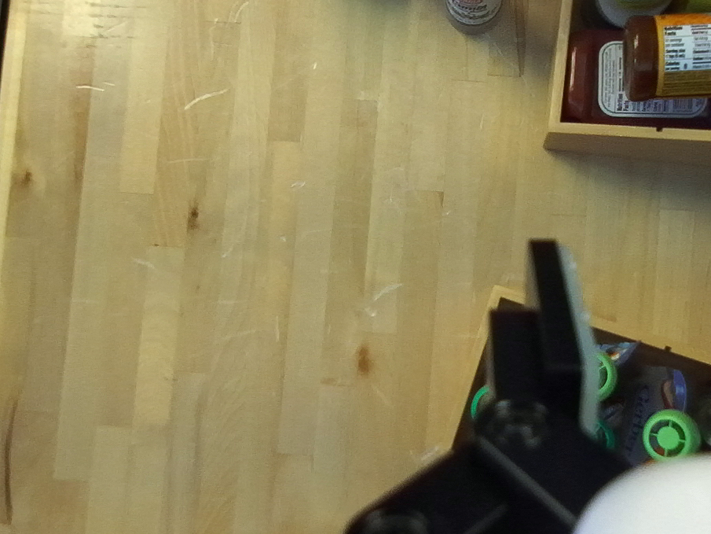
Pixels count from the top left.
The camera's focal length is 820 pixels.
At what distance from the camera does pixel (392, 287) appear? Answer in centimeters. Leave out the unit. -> 64.1
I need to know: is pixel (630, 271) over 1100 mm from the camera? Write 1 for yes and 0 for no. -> 0
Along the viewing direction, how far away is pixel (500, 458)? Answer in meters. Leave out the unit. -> 0.108
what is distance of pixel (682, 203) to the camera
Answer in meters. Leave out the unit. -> 0.611
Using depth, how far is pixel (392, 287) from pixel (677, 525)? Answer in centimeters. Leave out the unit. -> 56.0
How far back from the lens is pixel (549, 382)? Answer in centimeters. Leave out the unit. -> 11.9
